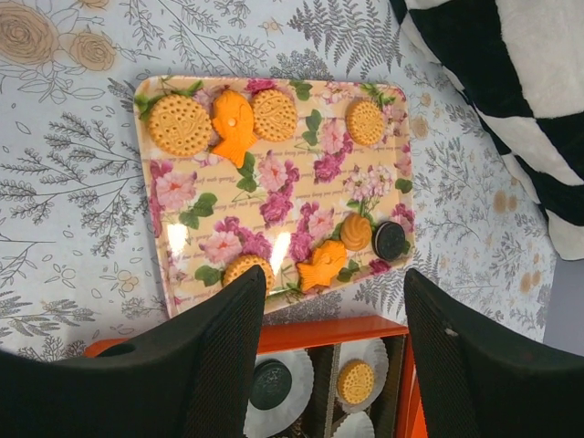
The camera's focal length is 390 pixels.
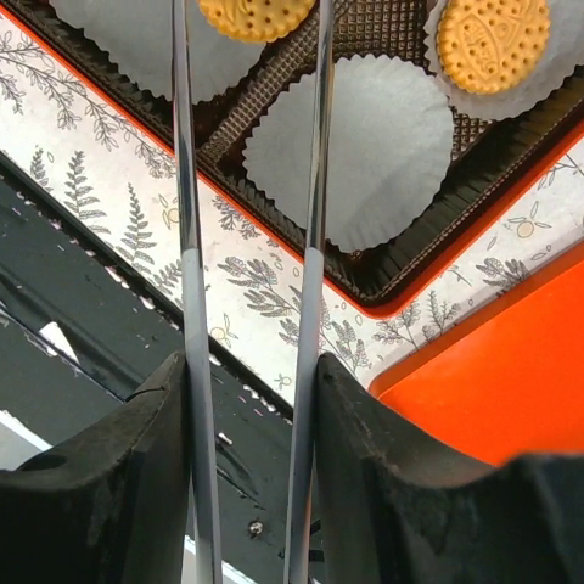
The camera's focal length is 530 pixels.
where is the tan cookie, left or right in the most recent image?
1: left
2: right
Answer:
2
